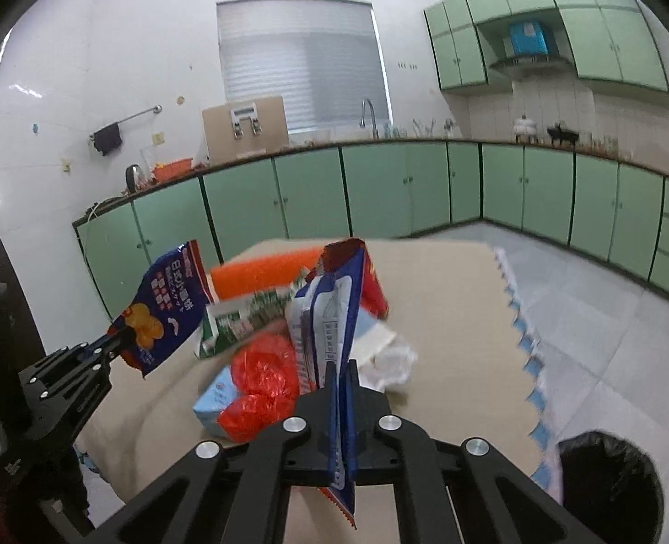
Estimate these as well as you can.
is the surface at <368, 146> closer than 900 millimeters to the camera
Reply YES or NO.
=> NO
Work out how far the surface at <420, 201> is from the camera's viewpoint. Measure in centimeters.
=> 203.9 centimeters
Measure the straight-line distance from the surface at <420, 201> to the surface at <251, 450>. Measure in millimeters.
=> 2169 millimeters
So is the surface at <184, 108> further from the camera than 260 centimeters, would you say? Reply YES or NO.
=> NO
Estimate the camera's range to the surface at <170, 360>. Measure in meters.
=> 0.304 meters
